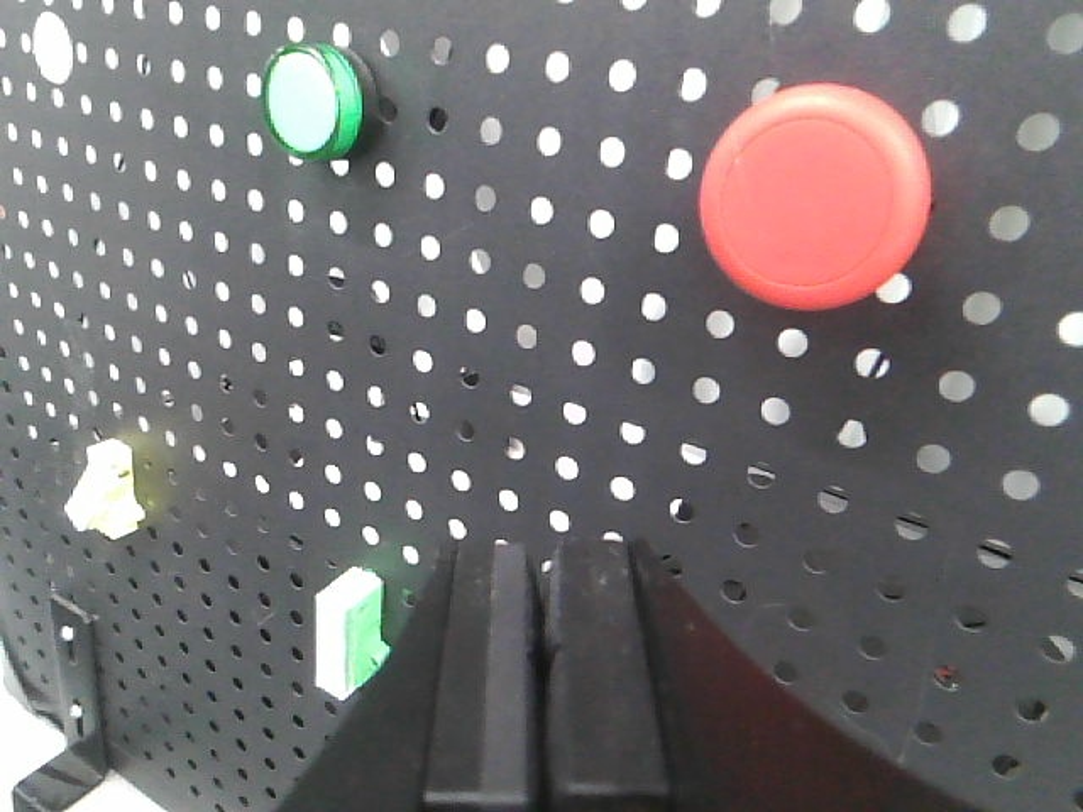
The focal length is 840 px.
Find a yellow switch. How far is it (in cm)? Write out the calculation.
Location: (104, 506)
Edge pixels: (97, 530), (129, 448)
Apparent span = √((129 − 97)² + (530 − 448)²) = 88 px
Actual span ≈ 3.4 cm
Distance from the camera = focal length × actual span ÷ apparent span = 840 × 3.4 ÷ 88 = 32.5 cm
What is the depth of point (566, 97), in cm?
19.6
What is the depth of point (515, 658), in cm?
8.7
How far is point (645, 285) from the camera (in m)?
0.198
